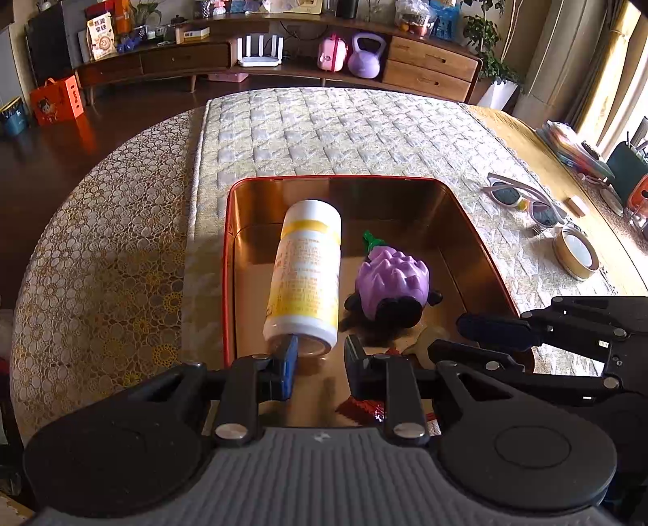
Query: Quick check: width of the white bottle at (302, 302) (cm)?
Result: The white bottle at (302, 302) has a width of 4.2 cm.
